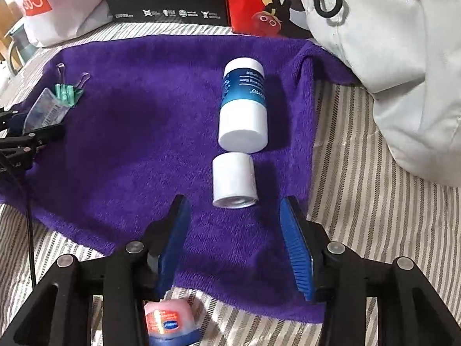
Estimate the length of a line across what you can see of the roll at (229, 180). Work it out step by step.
True span ≈ 2.8 cm
Endpoints: (213, 180), (255, 180)
Span in the image = 255 - 213 = 42 px
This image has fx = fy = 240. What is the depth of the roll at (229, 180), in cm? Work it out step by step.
Depth = focal length × true span / span in the image = 240 × 2.8 / 42 = 16.0 cm
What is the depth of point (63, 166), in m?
0.200
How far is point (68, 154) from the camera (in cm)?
20.7
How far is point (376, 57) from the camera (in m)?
0.128
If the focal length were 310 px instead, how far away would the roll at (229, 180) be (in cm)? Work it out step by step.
Depth = focal length × true span / span in the image = 310 × 2.8 / 42 = 20.7 cm
